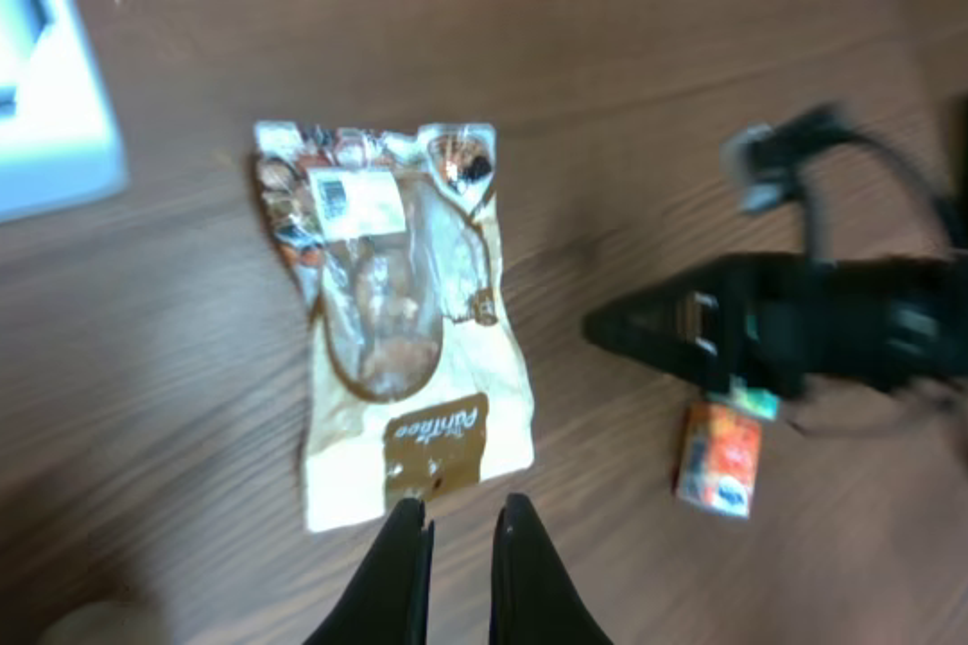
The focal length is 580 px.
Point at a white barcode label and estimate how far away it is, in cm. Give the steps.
Pixel: (354, 194)
Endpoints: (353, 171), (362, 235)
Apparent size = sqrt((362 - 353)^2 + (235 - 171)^2) = 65 px
Physical size ≈ 3.7 cm
Depth = focal length * physical size / apparent size = 580 * 3.7 / 65 = 33.0 cm
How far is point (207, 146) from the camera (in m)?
0.32
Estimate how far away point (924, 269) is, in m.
0.24
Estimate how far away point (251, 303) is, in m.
0.32
